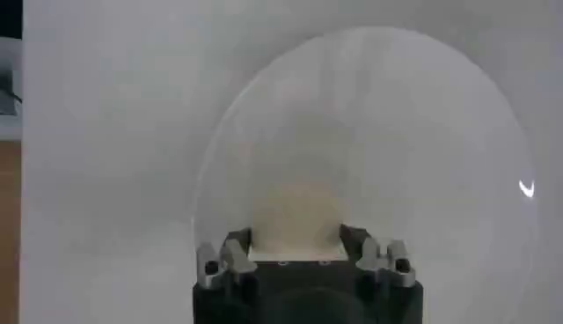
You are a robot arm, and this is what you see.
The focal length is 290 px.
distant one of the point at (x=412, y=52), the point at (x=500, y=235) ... point at (x=500, y=235)
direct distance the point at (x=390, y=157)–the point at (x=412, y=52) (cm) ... 9.0
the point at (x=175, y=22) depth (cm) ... 22.1
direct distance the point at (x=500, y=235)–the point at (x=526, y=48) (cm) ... 18.9
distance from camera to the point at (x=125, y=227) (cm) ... 21.7
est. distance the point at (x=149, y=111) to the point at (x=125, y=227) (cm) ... 9.0
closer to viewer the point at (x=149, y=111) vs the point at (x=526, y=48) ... point at (x=149, y=111)
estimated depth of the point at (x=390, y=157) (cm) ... 25.7
